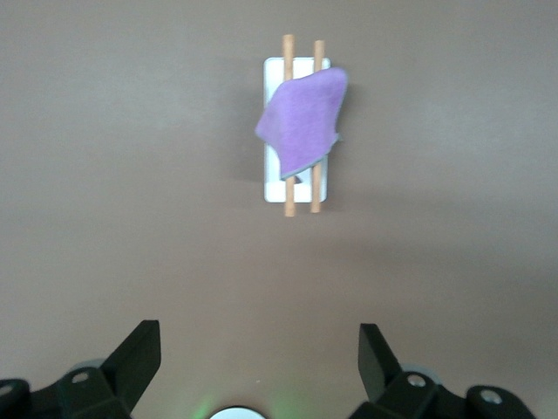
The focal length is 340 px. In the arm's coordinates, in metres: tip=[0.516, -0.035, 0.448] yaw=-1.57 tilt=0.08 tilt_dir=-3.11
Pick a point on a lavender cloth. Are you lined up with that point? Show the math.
Lavender cloth: pixel (299, 118)
Where the gripper would land: (275, 206)
Gap right in the picture ≈ 0.037 m
Gap up in the picture ≈ 0.137 m
Picture right, in the arm's axes = (cos(yaw), sin(yaw)) = (cos(-1.57), sin(-1.57)) = (0.001, -1.000)
Picture up, in the arm's axes = (-sin(yaw), cos(yaw)) = (1.000, 0.001)
Move = gap right × picture right + gap up × picture up = 0.037 × (0.001, -1.000) + 0.137 × (1.000, 0.001) = (0.137, -0.037) m
New position = tip + move = (0.516, -0.035) + (0.137, -0.037) = (0.653, -0.072) m
Distance to move = √(0.137² + (-0.037)²) = 0.142 m
Lined up (within 0.02 m)? 0.142 ≥ 0.02, so no
